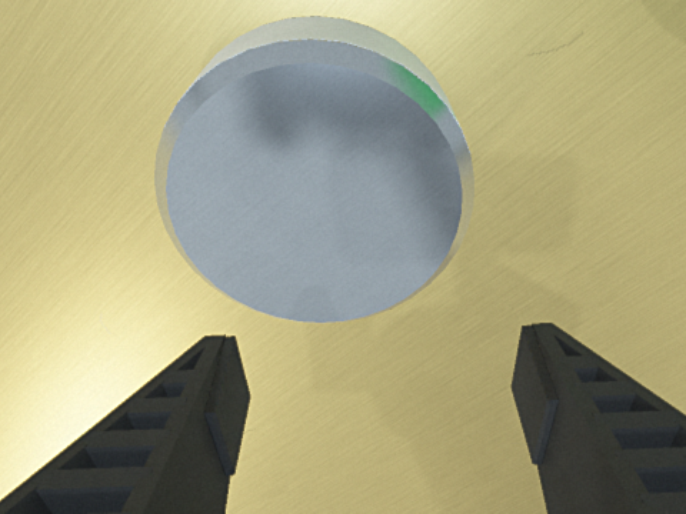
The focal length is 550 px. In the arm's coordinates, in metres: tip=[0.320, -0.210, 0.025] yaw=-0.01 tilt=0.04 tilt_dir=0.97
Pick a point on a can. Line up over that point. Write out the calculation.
Can: pixel (315, 172)
Going straight down, the gripper lands at: (369, 204)
Gap right in the image ≈ -0.014 m
Gap up in the image ≈ 0.010 m
Image right, in the arm's axes = (cos(yaw), sin(yaw)) = (cos(-0.01), sin(-0.01)) = (1.000, -0.010)
Image up, in the arm's axes = (-sin(yaw), cos(yaw)) = (0.010, 1.000)
Move = gap right × image right + gap up × image up = -0.014 × (1.000, -0.010) + 0.010 × (0.010, 1.000) = (-0.014, 0.010) m
Target = tip + move = (0.320, -0.210) + (-0.014, 0.010) = (0.306, -0.200) m
Distance to move = √((-0.014)² + 0.010²) = 0.017 m
Lined up before the move (within 0.02 m)? 0.017 < 0.02, so yes
